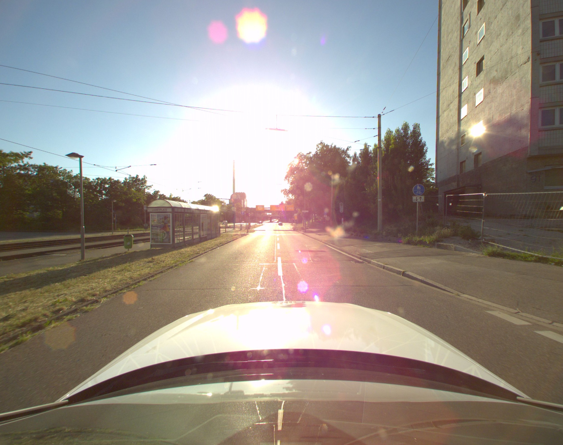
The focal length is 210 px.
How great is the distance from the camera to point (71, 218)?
40.8 m

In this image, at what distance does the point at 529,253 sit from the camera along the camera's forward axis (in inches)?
242

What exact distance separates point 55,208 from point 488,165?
62821 mm

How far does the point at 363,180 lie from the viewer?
2315cm

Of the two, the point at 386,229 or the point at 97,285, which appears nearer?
the point at 97,285

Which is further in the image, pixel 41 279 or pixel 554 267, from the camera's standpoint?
pixel 41 279

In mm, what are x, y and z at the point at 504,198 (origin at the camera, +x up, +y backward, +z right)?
(1644, -15331, 15907)

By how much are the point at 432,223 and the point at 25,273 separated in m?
18.2

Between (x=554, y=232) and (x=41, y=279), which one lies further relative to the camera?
(x=554, y=232)

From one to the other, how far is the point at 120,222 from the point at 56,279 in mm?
60177

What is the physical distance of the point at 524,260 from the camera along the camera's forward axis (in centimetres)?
614

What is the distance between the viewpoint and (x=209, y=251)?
36.6 feet

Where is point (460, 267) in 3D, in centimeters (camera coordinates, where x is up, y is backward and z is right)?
(-129, -593, 492)

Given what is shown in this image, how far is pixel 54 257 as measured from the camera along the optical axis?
9.91 m

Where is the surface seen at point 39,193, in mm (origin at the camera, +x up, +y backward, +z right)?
(4920, -37211, -43450)

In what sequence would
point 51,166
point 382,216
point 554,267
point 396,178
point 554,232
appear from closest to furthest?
1. point 554,267
2. point 554,232
3. point 396,178
4. point 382,216
5. point 51,166

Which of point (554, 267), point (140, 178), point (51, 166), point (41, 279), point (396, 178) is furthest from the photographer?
point (140, 178)

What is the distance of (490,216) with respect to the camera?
16317mm

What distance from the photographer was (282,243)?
15155 millimetres

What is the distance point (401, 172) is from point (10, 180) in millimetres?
58597

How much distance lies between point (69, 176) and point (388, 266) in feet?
200

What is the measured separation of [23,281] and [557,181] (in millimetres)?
25507

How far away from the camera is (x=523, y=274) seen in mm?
4965
